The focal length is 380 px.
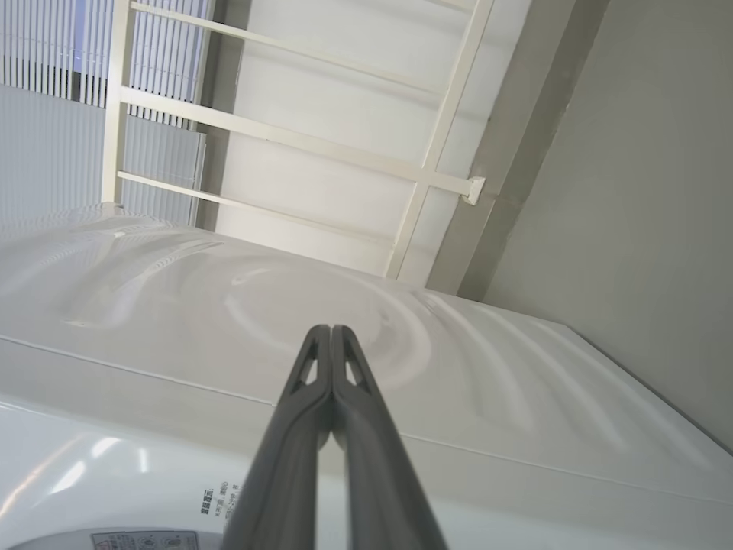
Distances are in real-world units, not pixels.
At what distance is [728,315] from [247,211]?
88.1cm

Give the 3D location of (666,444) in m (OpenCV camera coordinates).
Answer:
(0.275, 0.157, 0.378)

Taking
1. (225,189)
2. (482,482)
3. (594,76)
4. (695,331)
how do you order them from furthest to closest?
(225,189) → (594,76) → (695,331) → (482,482)

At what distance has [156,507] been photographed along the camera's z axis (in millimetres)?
193

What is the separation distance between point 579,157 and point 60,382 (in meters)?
0.830

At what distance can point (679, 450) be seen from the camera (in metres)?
0.375

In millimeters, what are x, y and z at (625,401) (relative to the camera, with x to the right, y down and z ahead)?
(278, 137, 443)

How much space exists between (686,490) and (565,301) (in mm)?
402

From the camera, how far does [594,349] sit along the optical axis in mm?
588

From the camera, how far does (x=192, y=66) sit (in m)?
0.822

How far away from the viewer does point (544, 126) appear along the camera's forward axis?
2.644ft

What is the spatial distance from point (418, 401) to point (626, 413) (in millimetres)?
242

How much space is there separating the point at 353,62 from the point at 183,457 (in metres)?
0.859

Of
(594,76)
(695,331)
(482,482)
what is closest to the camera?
(482,482)

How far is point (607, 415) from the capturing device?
400mm

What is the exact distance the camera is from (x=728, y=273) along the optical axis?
0.450 m

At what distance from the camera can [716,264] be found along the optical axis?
0.465 m

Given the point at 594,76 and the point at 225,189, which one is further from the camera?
the point at 225,189

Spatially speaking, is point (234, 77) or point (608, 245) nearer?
point (608, 245)

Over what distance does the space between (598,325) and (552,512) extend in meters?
0.432

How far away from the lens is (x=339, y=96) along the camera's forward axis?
87.3 cm

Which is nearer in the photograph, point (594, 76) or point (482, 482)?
point (482, 482)

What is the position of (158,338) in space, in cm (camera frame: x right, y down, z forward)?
(-16.2, 4.9, 28.0)
